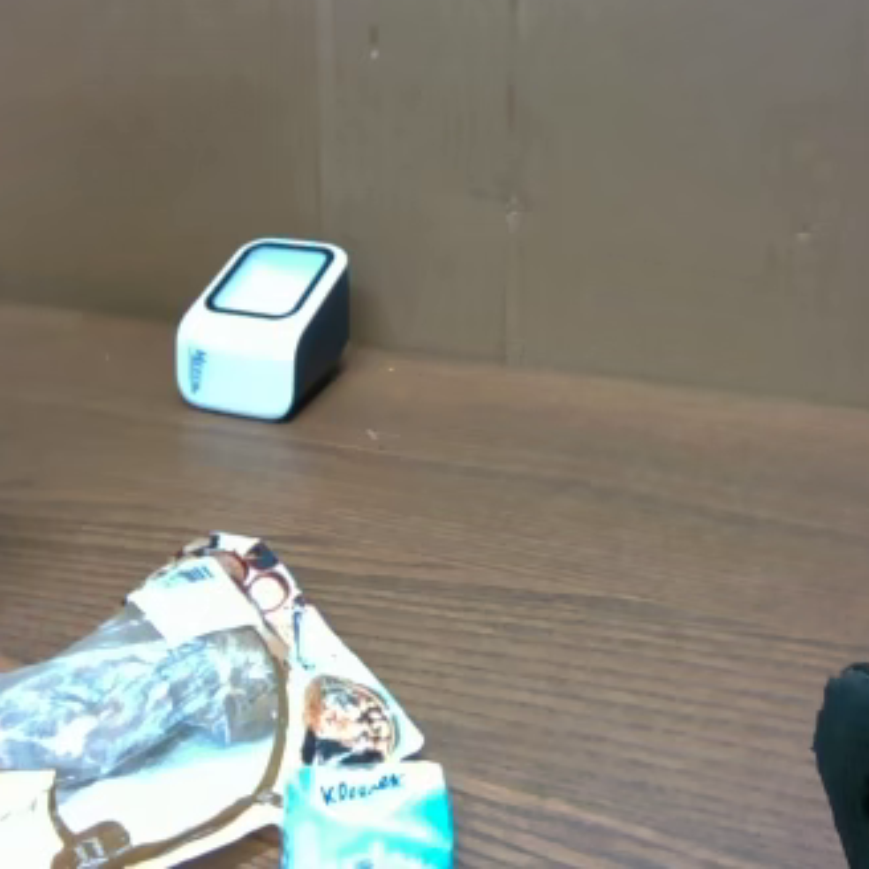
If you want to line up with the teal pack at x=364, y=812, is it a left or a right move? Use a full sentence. To line up with the teal pack at x=364, y=812, the gripper must shift left.
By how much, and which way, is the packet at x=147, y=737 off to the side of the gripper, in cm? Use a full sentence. To be in line with the packet at x=147, y=737, the fingertips should slide 10 cm left.
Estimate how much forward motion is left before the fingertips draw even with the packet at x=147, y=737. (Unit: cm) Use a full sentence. The axial distance from the jaws to the packet at x=147, y=737 is 15 cm.
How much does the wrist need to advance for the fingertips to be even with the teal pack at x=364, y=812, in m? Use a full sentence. Looking down the gripper's axis, the fingertips are behind the teal pack at x=364, y=812 by 0.12 m.
